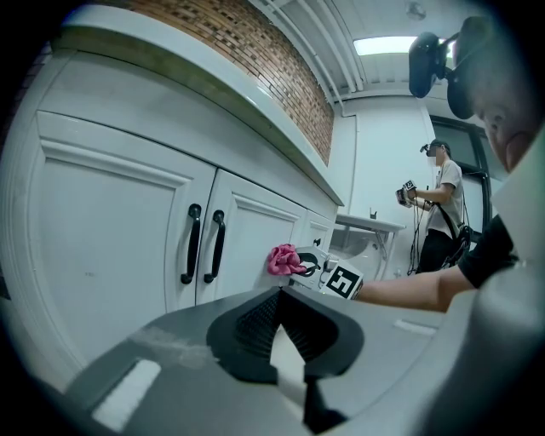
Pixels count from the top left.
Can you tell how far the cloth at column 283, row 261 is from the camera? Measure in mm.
293

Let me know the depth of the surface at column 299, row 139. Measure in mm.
244

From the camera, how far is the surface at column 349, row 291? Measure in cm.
20.9

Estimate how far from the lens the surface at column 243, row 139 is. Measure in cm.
19.7

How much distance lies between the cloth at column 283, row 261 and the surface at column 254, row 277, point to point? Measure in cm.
7.9

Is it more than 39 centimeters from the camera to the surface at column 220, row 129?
No

